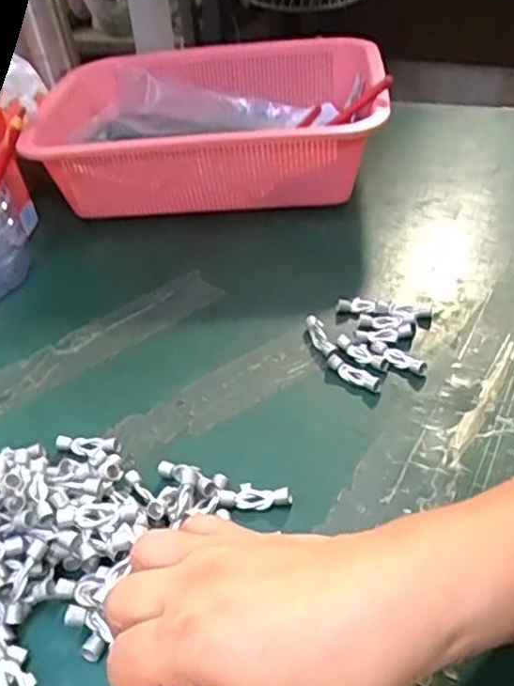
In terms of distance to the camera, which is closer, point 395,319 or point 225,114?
point 395,319

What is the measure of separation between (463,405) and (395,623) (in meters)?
0.202

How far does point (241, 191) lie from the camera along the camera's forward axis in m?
0.550

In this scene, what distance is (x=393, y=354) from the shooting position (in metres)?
0.420

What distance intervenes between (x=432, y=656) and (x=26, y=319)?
0.401 metres

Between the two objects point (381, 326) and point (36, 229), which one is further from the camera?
point (36, 229)

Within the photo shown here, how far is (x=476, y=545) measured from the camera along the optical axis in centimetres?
23.0

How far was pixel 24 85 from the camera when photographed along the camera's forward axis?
590 millimetres

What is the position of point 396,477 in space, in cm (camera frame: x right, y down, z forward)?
(7.3, 7.1, 35.3)

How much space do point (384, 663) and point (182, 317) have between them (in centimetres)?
30.6

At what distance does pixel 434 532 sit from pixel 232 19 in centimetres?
153.8

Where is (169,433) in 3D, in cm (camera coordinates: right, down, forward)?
(-5.2, 5.3, 39.1)

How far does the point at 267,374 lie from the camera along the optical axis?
42.1 centimetres

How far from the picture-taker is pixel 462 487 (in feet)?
1.127

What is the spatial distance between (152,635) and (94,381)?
23.4cm

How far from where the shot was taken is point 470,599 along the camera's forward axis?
21.3 cm

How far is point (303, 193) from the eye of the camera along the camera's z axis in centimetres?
54.9

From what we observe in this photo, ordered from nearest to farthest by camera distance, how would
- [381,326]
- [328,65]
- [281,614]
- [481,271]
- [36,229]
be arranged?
1. [281,614]
2. [381,326]
3. [481,271]
4. [36,229]
5. [328,65]

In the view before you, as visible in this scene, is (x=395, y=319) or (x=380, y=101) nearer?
(x=395, y=319)

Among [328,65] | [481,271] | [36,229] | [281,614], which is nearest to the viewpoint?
[281,614]

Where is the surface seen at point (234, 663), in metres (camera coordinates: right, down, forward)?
(-0.007, 0.100, 0.206)

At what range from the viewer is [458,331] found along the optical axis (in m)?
0.440

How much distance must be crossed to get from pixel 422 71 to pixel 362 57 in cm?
159.8
